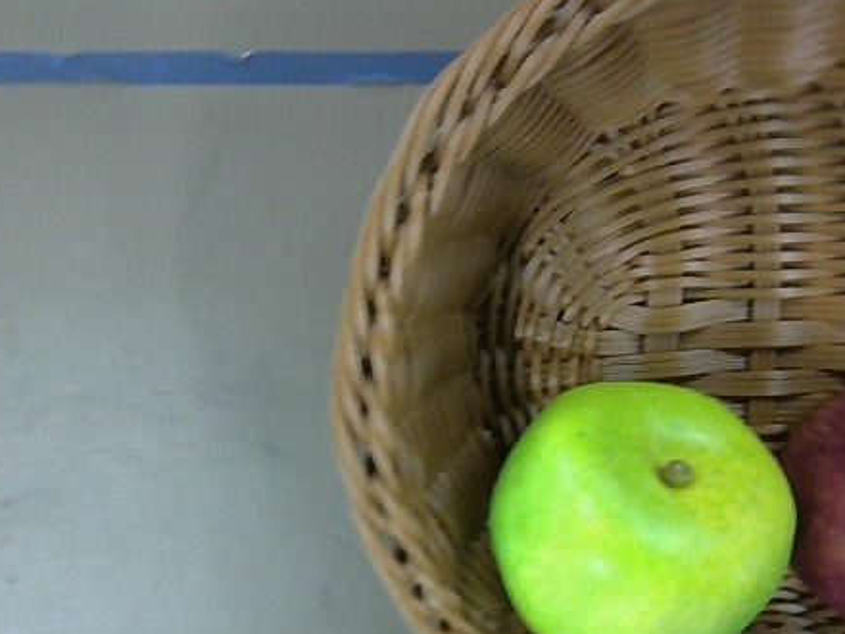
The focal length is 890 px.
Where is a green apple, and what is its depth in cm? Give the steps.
Pixel: (644, 510)
Edges: (532, 630), (741, 421)
Size in the image = √((741 − 532)² + (630 − 421)²) = 296 px
Real size ≈ 8.1 cm
Distance = focal length × real size / size in the image = 890 × 8.1 / 296 = 24.4 cm
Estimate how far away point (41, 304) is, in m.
0.294
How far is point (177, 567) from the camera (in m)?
0.317
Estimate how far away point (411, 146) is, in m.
0.215
